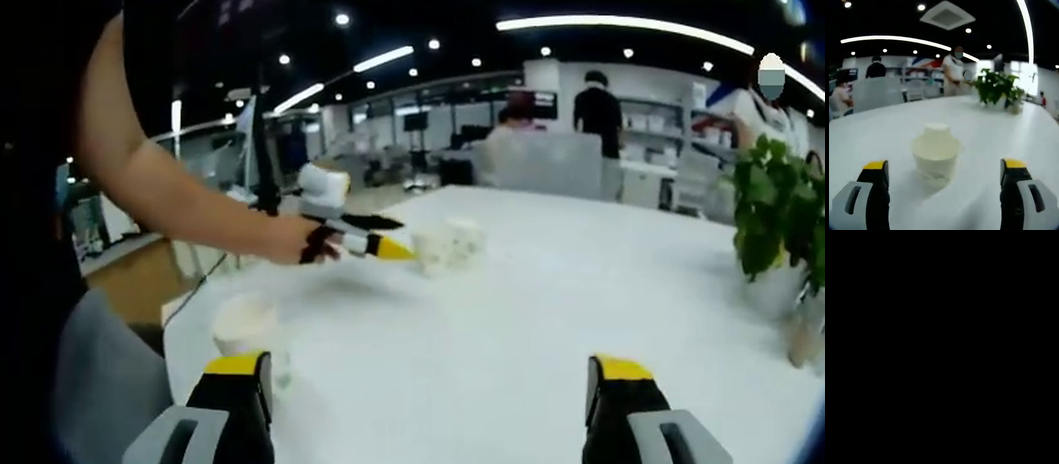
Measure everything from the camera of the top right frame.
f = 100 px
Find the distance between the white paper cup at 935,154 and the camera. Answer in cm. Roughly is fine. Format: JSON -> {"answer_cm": 13}
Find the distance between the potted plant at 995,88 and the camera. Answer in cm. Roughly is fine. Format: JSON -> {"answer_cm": 58}
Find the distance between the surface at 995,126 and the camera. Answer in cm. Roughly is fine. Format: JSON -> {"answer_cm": 41}
